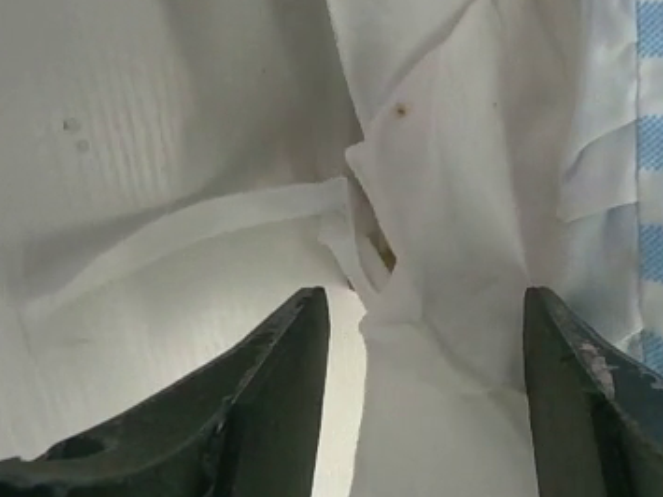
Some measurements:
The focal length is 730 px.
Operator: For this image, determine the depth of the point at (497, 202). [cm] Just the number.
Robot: 14.2
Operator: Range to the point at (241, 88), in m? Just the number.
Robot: 0.210
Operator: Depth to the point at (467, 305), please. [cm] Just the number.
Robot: 15.1
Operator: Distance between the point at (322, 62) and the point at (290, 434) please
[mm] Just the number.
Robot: 139
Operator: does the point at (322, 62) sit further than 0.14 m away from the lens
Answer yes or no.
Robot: Yes
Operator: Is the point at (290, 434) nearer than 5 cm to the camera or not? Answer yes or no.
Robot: No
